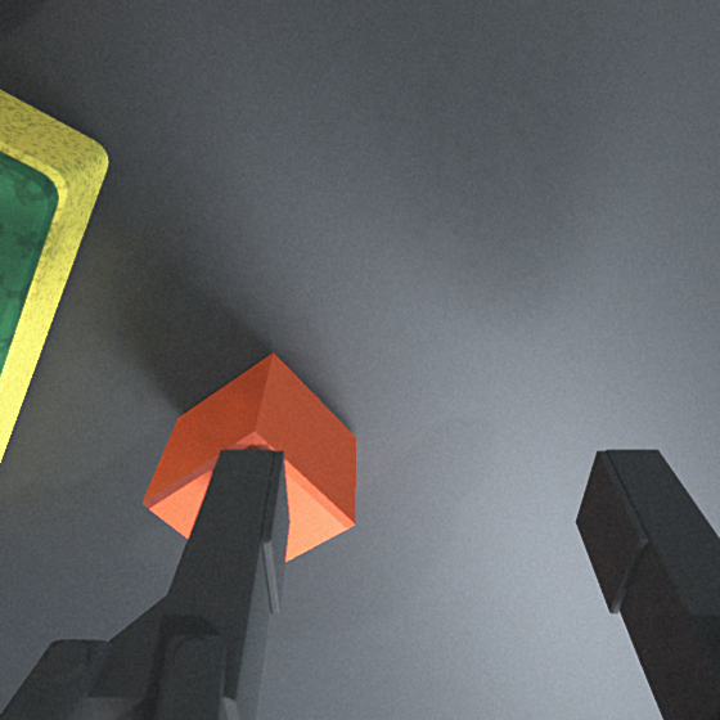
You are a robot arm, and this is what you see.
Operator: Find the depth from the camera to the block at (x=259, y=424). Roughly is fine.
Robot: Around 113 mm
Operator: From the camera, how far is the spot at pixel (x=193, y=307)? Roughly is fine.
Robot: Around 130 mm
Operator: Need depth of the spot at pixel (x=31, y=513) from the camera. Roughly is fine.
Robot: Around 163 mm
